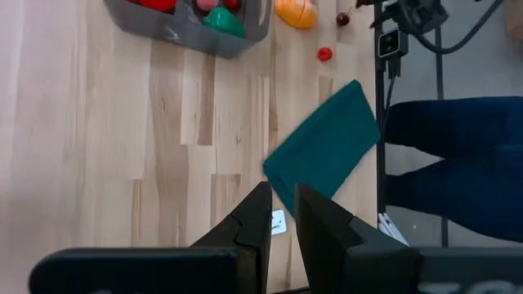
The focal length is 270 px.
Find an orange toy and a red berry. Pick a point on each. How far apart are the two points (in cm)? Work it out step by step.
Orange toy: at (300, 17), depth ≈ 42.3 cm
Red berry: at (324, 52), depth ≈ 44.9 cm
Gap across the image ≈ 6.5 cm
Depth gap = 44.9 - 42.3 = 2.6 cm
Straight-line distance = √(gap across the image² + depth gap²) = √(6.5² + 2.6²) = 7.0 cm
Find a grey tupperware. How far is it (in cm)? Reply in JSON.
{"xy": [176, 28], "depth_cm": 31.8}
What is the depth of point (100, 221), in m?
0.317
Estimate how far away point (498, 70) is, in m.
2.335
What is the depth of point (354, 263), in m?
0.055
